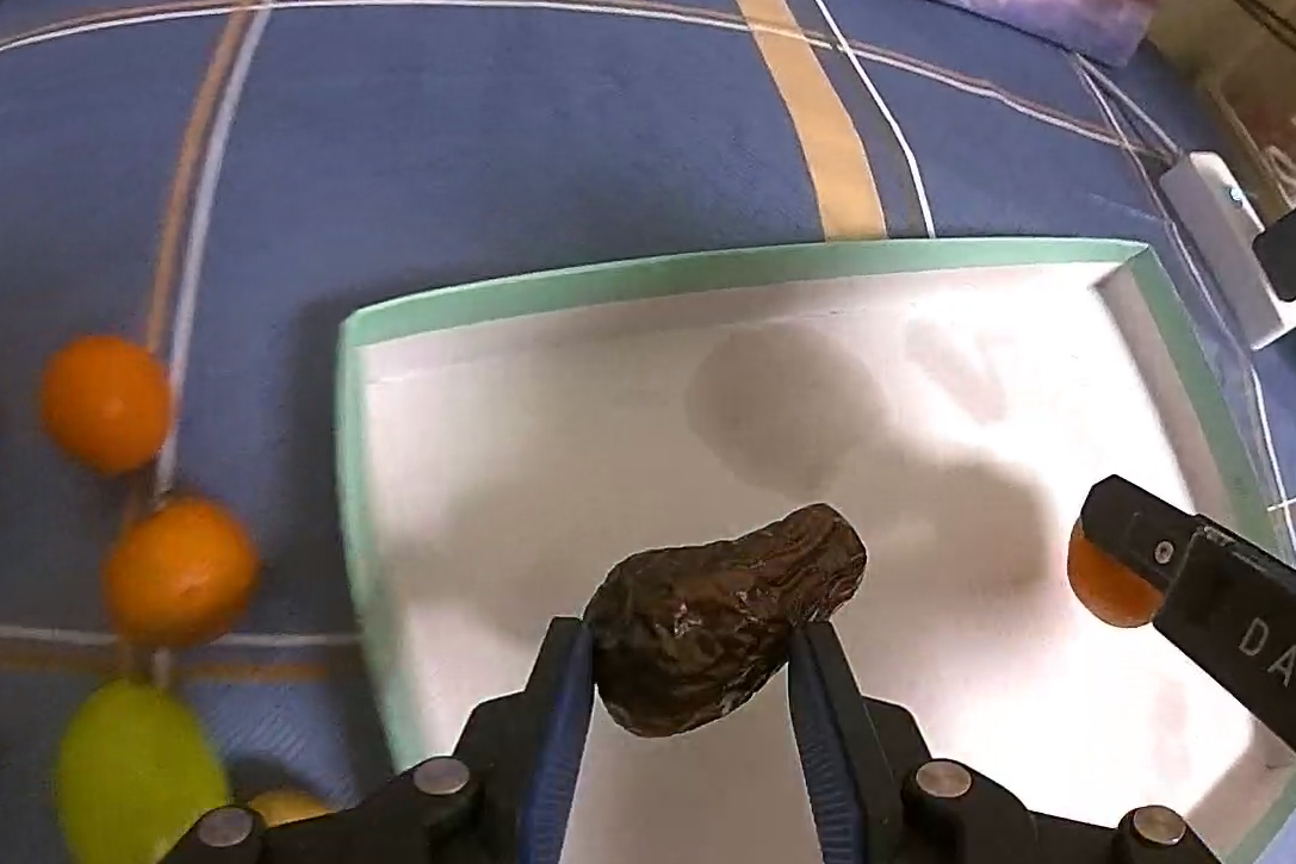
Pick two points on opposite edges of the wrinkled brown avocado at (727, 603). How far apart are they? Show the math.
Actual span ≈ 2.9 cm
Opposite edges: (710, 542), (753, 697)
Apparent span = sqrt((753 - 710)^2 + (697 - 542)^2) = 161 px
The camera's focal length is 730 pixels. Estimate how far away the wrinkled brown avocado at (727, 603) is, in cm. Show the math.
Depth = focal length * actual span / apparent span = 730 * 2.9 / 161 = 13.1 cm
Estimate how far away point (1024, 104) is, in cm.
31.5
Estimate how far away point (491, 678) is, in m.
0.154
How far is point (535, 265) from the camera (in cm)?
19.6
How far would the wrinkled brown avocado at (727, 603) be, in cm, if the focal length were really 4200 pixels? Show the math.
Depth = focal length * actual span / apparent span = 4200 * 2.9 / 161 = 75.7 cm
